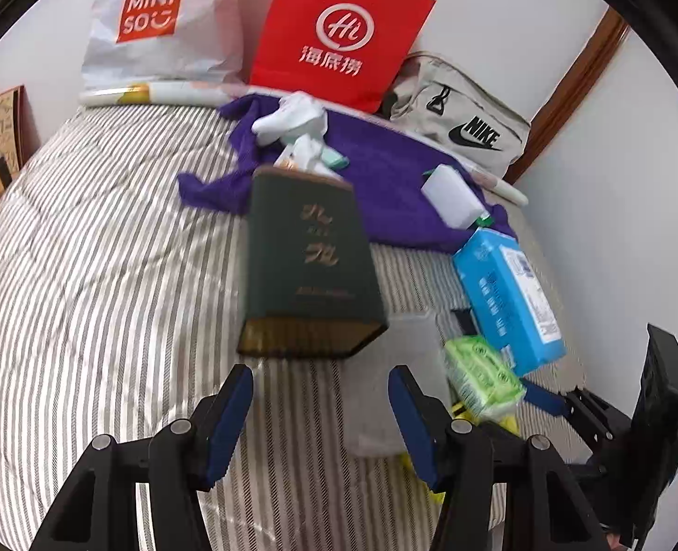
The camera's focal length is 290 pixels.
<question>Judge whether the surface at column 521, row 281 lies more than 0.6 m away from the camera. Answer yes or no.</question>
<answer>no</answer>
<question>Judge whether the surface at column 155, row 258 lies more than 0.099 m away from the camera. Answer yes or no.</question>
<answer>yes</answer>
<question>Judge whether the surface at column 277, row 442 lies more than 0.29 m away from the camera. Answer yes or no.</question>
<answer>no</answer>
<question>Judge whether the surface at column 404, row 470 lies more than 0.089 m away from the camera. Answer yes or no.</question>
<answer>yes</answer>
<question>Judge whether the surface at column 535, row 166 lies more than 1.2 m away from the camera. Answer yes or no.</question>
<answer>no</answer>
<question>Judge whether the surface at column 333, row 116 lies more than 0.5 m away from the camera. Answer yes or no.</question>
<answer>no</answer>
